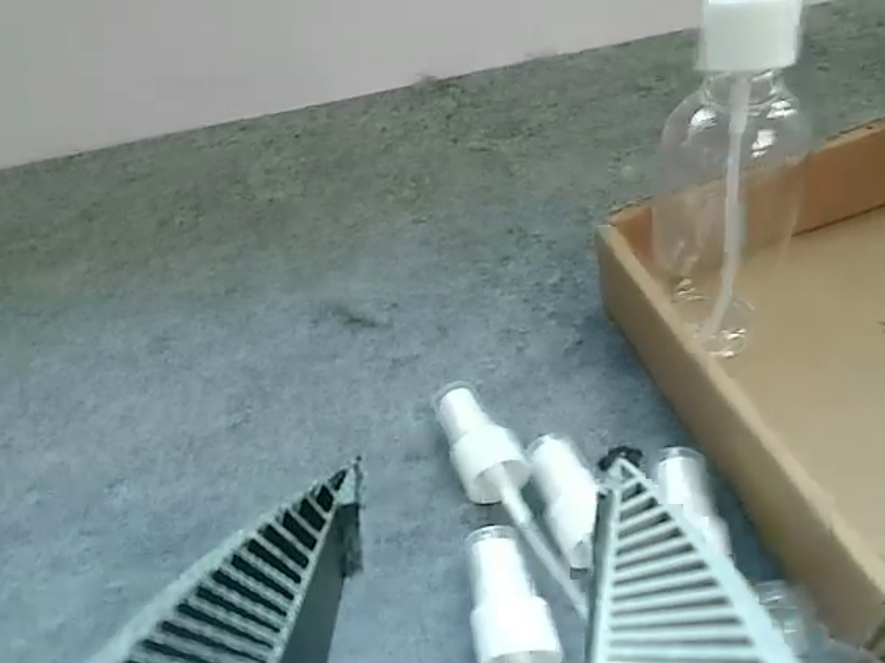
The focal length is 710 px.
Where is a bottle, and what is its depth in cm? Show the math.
Position in the image: (736, 140)
Edges: (659, 158), (802, 186)
Size in pixels = √((802 - 659)² + (186 - 158)²) = 146 px
Actual size ≈ 4.2 cm
Depth = focal length × actual size / size in pixels = 710 × 4.2 / 146 = 20.4 cm
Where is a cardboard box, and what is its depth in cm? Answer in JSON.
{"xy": [785, 416], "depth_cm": 23.8}
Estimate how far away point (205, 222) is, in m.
0.390
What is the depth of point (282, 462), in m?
0.278
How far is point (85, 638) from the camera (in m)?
0.251
